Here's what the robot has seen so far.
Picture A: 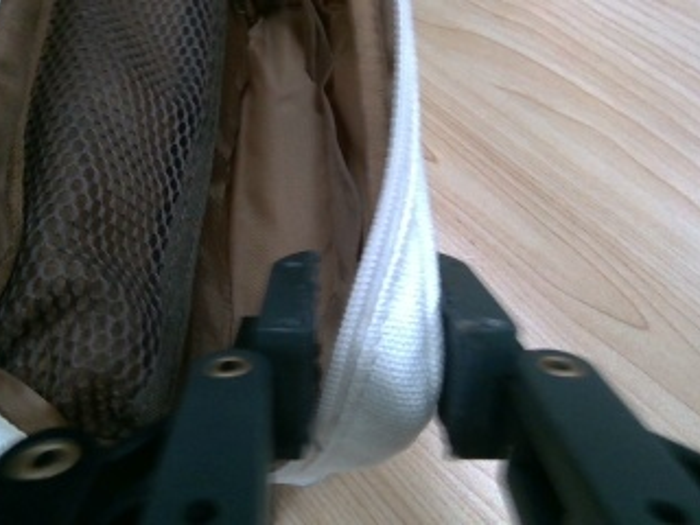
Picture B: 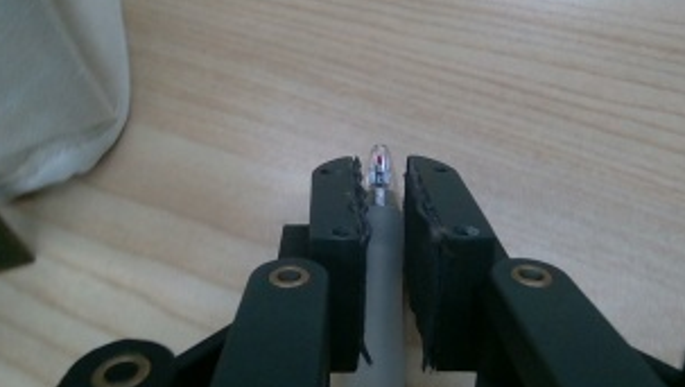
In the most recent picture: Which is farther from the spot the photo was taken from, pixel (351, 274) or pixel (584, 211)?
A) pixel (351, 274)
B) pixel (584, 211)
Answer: B
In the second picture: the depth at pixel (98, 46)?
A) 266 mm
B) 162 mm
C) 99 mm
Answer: C
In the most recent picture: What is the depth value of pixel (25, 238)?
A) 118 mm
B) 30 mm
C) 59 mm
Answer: A
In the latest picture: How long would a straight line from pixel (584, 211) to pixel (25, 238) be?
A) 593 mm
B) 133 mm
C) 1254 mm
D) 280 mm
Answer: B
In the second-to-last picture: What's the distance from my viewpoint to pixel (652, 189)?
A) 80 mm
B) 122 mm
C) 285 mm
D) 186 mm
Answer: D
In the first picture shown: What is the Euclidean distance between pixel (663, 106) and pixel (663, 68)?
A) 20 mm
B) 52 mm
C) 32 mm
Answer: A
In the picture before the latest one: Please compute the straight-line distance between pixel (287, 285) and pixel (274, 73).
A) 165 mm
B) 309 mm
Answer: A
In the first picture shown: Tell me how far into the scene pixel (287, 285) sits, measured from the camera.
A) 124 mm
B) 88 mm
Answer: B
